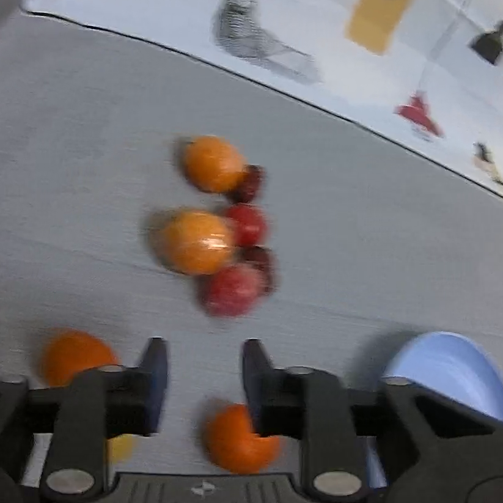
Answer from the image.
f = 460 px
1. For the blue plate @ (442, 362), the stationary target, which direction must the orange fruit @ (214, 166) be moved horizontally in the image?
right
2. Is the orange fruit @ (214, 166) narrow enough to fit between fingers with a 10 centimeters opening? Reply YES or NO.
YES
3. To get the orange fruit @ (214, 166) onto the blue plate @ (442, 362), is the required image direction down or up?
down
